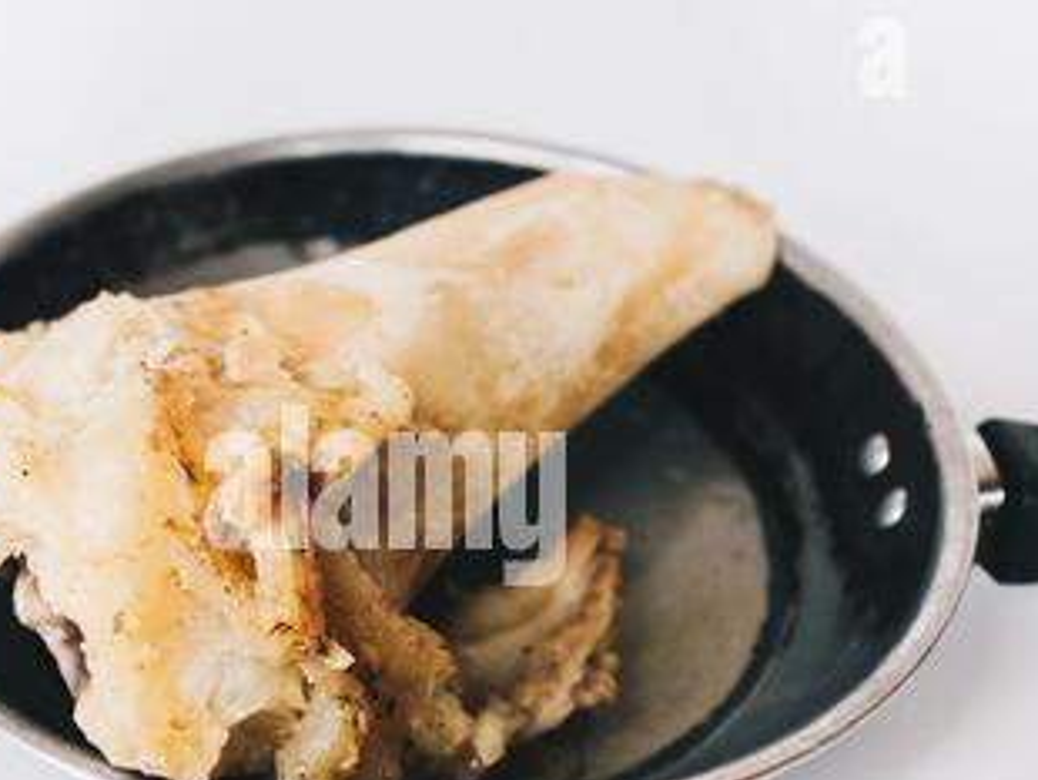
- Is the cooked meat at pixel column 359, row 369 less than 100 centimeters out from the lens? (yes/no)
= yes
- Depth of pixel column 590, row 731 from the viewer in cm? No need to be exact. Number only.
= 52
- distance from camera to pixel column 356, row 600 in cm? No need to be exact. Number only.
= 47
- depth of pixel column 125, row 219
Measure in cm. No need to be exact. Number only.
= 59
